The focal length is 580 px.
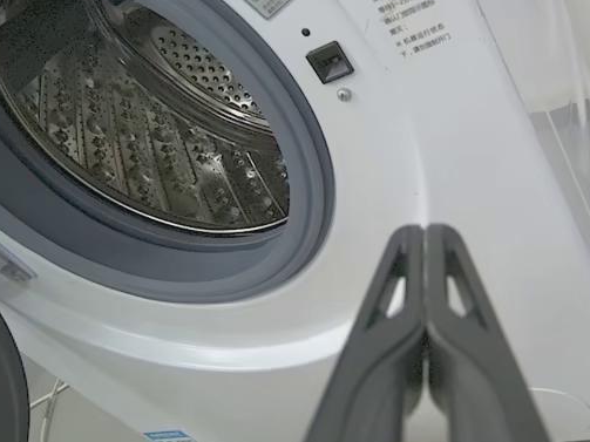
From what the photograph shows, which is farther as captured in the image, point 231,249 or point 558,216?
point 231,249

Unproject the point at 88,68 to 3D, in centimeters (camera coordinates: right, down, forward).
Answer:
(-24.9, -18.8, 77.0)

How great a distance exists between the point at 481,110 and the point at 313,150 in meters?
0.124

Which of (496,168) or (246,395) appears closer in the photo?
(496,168)

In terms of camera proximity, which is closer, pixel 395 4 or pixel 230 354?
pixel 395 4

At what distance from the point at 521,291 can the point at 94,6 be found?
682 millimetres

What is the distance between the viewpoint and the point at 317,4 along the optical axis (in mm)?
326

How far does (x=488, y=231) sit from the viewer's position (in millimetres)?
379

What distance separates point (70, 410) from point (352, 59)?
44.61 inches

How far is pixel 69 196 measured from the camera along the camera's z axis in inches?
24.29

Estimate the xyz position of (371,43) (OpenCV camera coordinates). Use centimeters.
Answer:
(4.0, -9.7, 31.2)

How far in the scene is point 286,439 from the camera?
0.691 meters

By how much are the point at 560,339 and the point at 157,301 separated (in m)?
0.370

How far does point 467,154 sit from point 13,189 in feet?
1.367

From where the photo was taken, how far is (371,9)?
0.977 ft

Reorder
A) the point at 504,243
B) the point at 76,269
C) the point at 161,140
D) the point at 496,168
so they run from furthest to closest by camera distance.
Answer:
1. the point at 161,140
2. the point at 76,269
3. the point at 504,243
4. the point at 496,168

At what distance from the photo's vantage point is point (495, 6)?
309 mm

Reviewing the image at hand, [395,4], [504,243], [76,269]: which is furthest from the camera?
[76,269]

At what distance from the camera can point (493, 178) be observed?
0.347 meters

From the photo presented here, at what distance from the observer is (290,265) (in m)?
0.491

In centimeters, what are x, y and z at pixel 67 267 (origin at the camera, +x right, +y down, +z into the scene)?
(-20.8, 4.3, 59.2)

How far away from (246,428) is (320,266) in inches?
11.91

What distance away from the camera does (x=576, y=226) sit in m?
0.357
